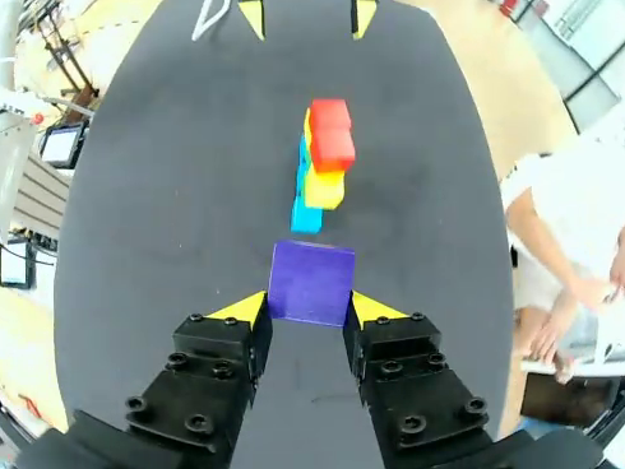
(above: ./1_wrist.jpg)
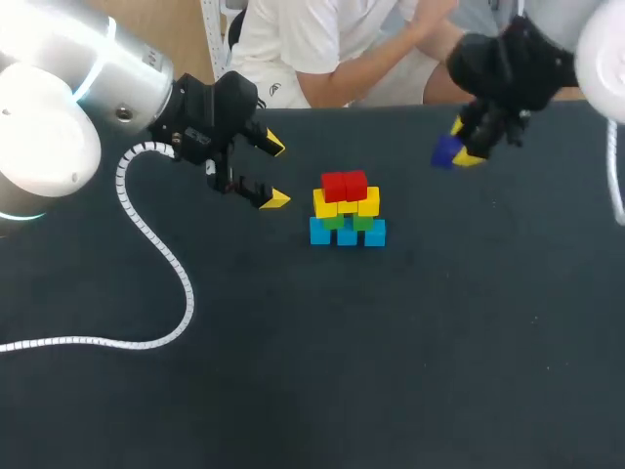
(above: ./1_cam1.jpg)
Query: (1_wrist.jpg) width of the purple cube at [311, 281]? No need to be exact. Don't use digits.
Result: Twenty-eight millimetres.
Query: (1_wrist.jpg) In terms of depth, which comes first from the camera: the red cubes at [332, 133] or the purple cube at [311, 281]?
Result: The purple cube.
